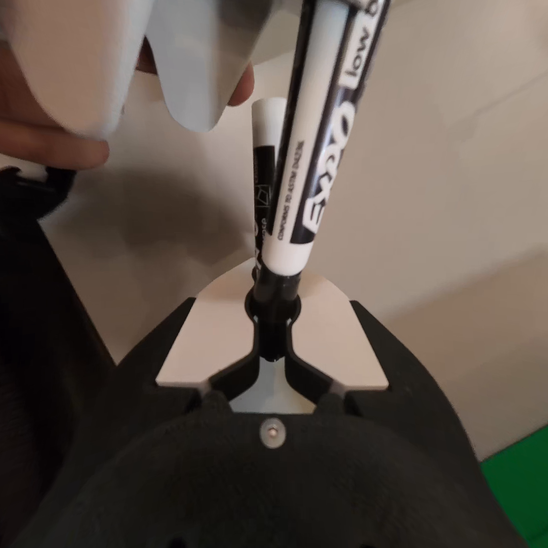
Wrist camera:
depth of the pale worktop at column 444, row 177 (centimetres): 19.1
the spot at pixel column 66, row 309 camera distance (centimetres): 16.3
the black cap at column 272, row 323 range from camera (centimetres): 9.6
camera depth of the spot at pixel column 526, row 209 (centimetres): 20.0
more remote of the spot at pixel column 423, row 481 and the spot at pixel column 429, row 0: spot at pixel column 429, row 0
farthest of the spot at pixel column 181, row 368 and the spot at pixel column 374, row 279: spot at pixel column 374, row 279
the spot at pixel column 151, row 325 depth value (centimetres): 16.2
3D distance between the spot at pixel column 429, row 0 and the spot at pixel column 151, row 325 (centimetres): 34.4
